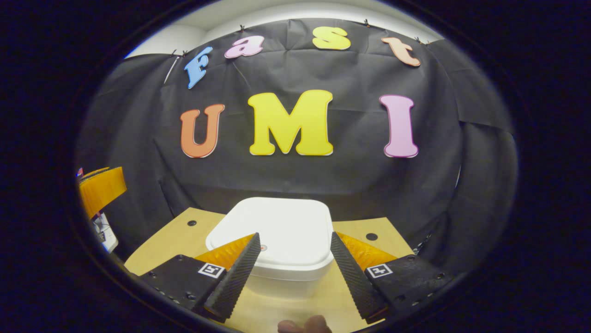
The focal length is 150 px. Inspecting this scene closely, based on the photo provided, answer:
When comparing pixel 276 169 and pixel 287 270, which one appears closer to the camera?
pixel 287 270

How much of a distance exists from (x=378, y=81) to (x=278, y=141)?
1.759 ft

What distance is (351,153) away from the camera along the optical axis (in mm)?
538

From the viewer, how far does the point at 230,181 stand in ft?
2.052

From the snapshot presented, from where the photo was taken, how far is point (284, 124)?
0.551m

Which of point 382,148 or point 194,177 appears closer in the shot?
point 382,148

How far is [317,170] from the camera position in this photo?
0.577m

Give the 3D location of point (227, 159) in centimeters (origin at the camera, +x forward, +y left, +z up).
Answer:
(60.7, 31.1, 6.1)

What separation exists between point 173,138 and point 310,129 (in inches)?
30.95

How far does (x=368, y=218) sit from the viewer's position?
634 millimetres

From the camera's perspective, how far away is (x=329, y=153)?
21.81 inches

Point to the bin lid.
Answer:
(272, 231)

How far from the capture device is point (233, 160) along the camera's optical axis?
605 mm

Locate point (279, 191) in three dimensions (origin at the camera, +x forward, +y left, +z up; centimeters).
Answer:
(61.7, 7.3, -9.3)

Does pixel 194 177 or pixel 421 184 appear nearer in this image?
pixel 421 184

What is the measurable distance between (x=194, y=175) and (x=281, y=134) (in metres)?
0.525

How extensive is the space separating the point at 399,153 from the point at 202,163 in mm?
889

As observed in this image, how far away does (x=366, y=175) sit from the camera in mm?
548
